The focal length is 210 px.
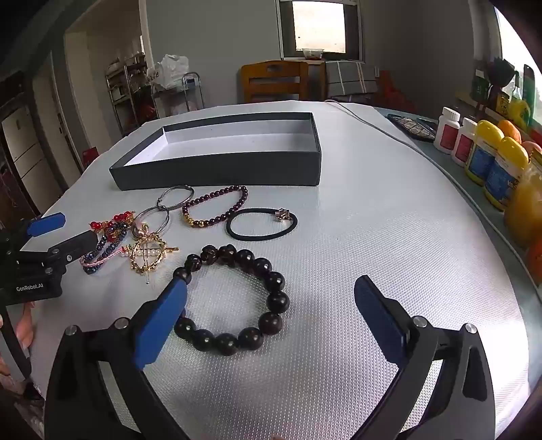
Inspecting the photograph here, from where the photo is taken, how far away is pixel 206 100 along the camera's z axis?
1205mm

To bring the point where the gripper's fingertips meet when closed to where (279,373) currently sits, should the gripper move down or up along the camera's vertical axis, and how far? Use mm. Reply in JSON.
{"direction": "down", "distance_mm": 51}

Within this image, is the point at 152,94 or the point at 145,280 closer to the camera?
the point at 145,280

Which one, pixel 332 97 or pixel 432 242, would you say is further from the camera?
pixel 332 97

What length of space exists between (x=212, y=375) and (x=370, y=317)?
0.312ft

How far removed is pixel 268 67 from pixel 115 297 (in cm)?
134.1

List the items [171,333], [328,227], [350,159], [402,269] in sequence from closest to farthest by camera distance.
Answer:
[171,333]
[402,269]
[328,227]
[350,159]

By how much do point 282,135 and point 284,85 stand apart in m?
0.974

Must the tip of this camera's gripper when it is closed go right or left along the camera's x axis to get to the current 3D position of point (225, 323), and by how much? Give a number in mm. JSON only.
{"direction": "left", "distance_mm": 29}

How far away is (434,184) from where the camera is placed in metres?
0.217

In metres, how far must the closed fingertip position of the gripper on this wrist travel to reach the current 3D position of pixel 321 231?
0.070

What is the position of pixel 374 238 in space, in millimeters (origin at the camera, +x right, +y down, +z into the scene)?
(91, 14, 164)

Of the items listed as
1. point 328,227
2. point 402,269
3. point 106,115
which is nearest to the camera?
point 402,269

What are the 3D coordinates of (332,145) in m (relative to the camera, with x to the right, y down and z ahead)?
(0.102, -0.121, 0.304)

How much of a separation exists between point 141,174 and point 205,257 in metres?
0.177

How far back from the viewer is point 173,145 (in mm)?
364

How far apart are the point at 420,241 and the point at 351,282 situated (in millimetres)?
87

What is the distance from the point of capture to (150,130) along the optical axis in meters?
0.517

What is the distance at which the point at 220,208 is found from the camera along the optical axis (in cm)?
20.9

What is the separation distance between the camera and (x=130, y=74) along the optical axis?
60.59 inches

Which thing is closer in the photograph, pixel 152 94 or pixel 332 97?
pixel 332 97

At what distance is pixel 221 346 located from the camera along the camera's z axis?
0.332ft

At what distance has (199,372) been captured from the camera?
0.097 meters

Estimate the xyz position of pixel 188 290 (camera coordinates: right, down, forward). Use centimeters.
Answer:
(-5.9, 5.1, 14.1)

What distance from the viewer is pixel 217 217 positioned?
193 millimetres

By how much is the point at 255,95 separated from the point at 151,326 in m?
1.374

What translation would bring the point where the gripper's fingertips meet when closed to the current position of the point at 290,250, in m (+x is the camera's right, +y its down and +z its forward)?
(0.016, -0.014, 0.034)
